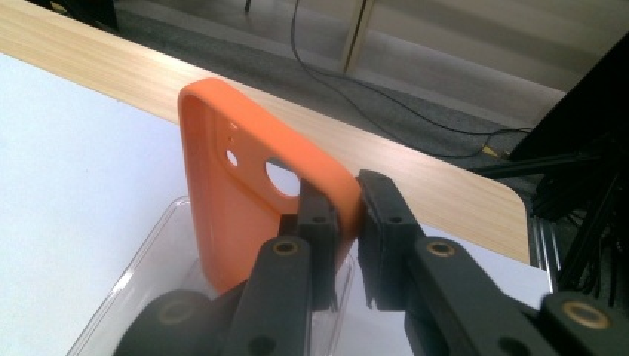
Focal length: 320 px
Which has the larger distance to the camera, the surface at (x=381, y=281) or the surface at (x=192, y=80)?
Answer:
Farther: the surface at (x=192, y=80)
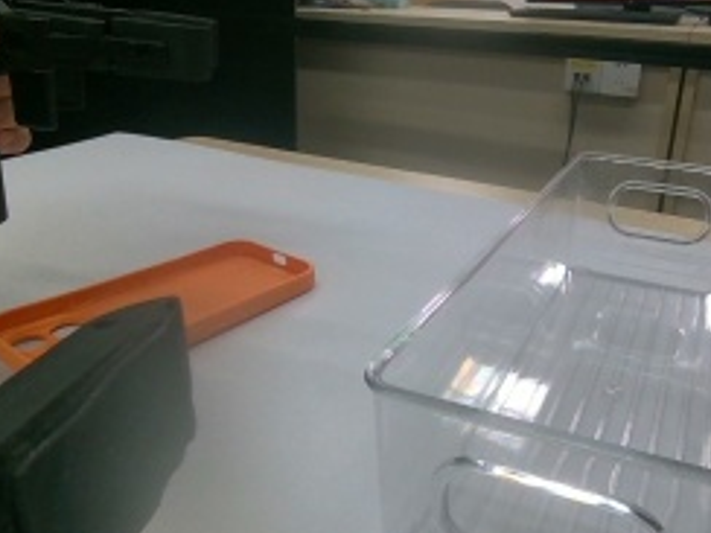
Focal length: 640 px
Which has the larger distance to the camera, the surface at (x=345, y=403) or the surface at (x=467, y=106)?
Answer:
Farther: the surface at (x=467, y=106)
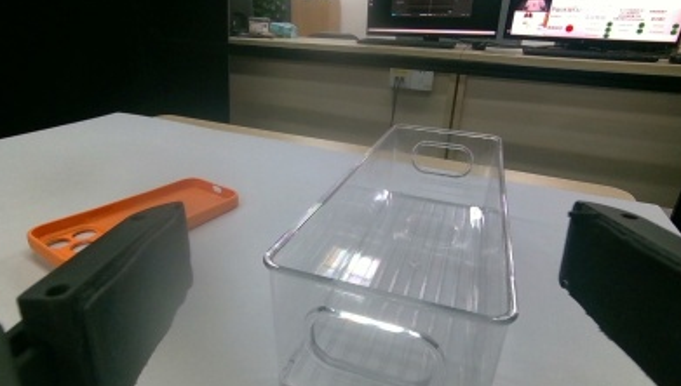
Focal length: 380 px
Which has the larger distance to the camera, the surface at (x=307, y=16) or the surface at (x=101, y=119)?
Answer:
Farther: the surface at (x=307, y=16)
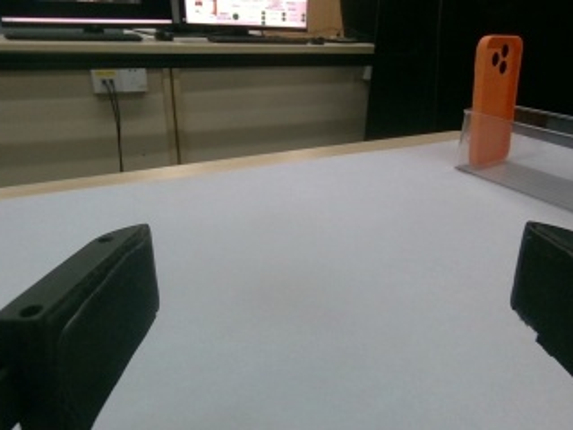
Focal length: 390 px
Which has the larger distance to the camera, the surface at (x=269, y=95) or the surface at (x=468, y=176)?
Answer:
Farther: the surface at (x=269, y=95)
